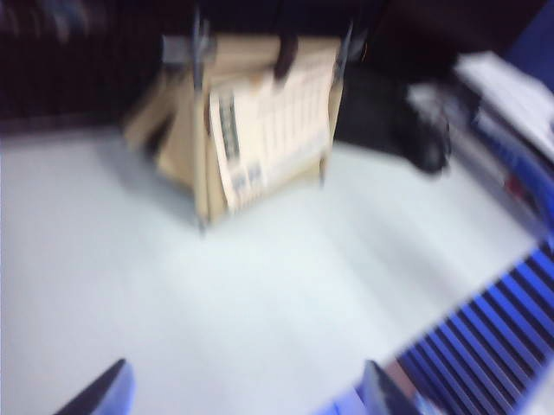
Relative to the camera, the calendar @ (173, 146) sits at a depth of 321 mm.
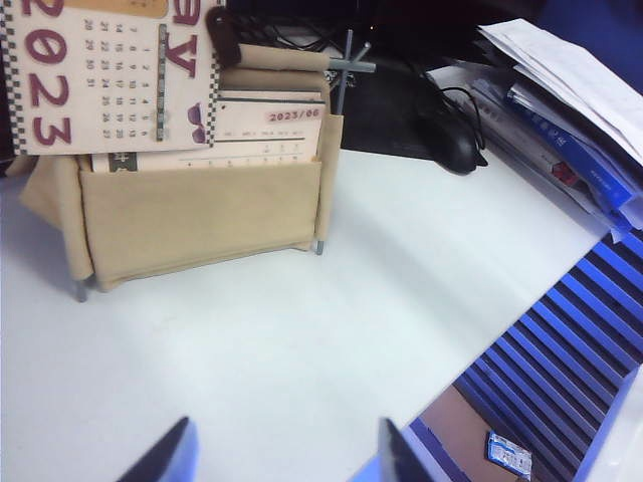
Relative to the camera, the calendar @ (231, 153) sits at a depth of 324 mm.
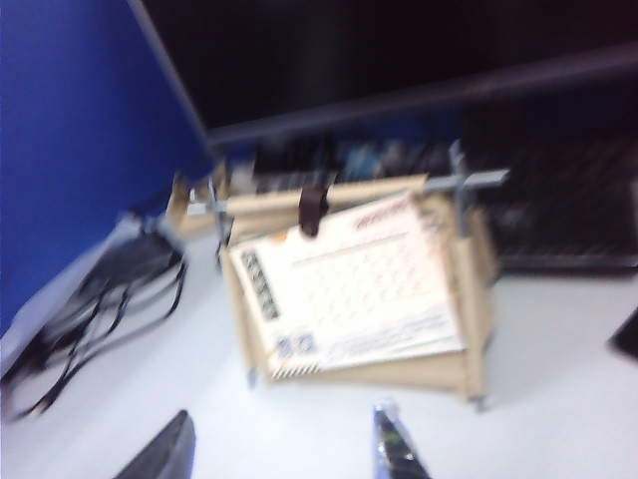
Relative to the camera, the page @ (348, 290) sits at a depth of 329 mm.
